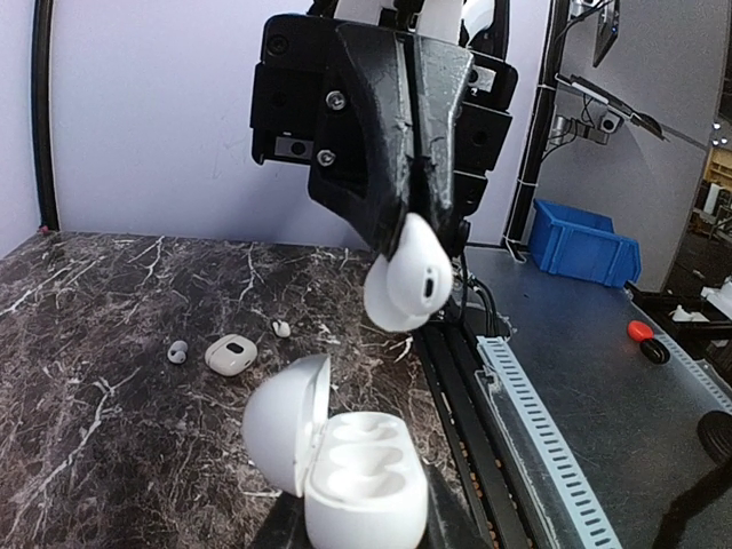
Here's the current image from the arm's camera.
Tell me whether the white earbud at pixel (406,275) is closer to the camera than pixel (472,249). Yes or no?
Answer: Yes.
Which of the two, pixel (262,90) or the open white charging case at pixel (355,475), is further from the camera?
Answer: pixel (262,90)
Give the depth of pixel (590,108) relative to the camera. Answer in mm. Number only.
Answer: 721
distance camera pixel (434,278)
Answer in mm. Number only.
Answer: 69
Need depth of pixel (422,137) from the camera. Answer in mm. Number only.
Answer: 84
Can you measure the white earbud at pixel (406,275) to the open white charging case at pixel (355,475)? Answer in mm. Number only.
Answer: 38
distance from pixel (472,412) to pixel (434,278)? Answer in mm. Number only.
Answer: 353
